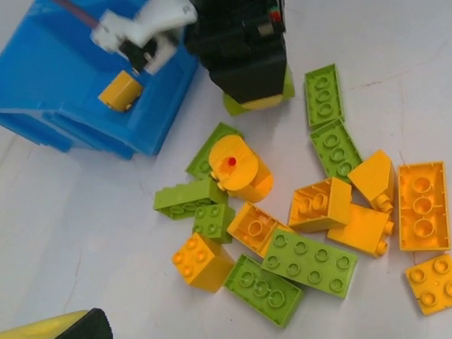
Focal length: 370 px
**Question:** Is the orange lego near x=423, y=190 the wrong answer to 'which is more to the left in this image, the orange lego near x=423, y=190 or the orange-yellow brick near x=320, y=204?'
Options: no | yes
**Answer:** yes

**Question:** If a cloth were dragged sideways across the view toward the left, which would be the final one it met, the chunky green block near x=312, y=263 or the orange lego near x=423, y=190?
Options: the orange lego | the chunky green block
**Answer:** the chunky green block

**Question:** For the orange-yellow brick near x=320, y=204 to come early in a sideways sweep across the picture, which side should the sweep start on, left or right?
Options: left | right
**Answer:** right

